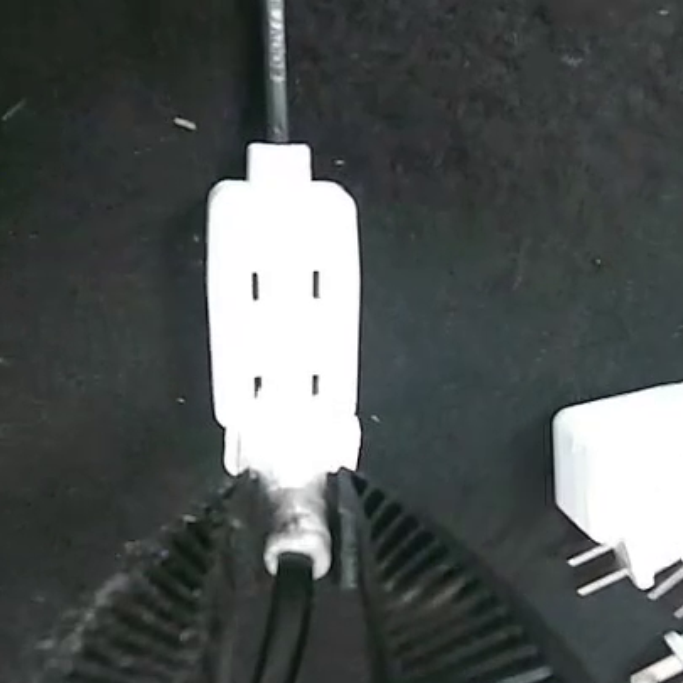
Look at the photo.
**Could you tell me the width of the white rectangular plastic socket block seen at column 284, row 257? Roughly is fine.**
roughly 3 centimetres

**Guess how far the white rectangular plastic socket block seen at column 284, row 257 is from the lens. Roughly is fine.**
roughly 15 centimetres

